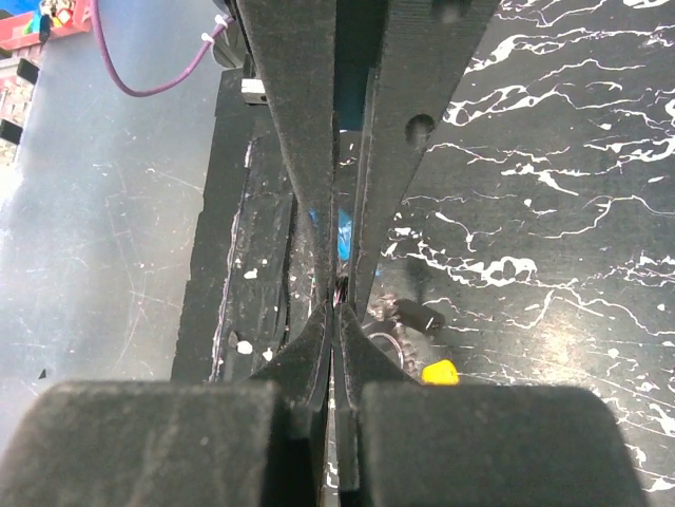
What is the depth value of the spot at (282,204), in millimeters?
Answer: That's 453 millimeters.
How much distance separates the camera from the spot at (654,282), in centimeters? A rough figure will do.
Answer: I'd say 31 centimeters.
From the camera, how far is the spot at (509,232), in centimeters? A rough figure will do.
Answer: Roughly 36 centimeters from the viewpoint.
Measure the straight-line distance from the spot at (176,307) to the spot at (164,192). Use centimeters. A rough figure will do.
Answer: It comes to 15 centimeters.
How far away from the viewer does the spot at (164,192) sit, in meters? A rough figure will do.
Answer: Approximately 0.51 meters.
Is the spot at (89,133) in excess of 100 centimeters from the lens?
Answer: Nope.
